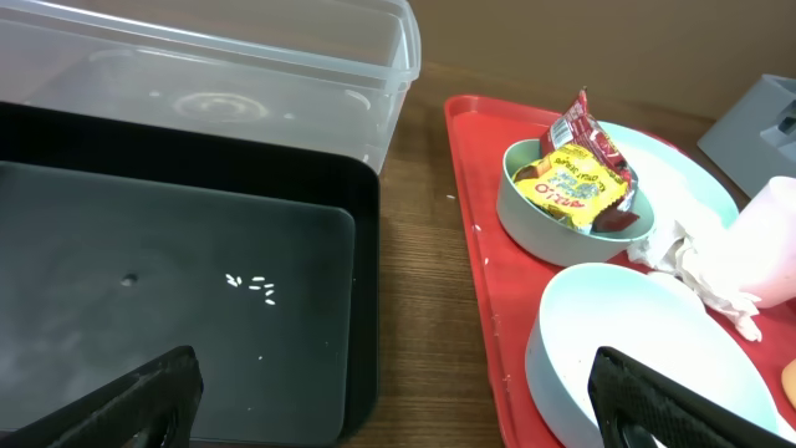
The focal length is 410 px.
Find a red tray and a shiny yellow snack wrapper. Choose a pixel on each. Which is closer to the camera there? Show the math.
Red tray: at (490, 123), depth ≈ 44.6 cm
Shiny yellow snack wrapper: at (567, 182), depth ≈ 28.1 cm
Depths: 28.1 < 44.6
Closer to the camera: shiny yellow snack wrapper
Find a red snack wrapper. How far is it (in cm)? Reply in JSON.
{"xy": [576, 128], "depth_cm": 31.0}
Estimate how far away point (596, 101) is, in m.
0.571
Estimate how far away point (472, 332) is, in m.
0.248
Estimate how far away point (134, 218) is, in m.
0.249
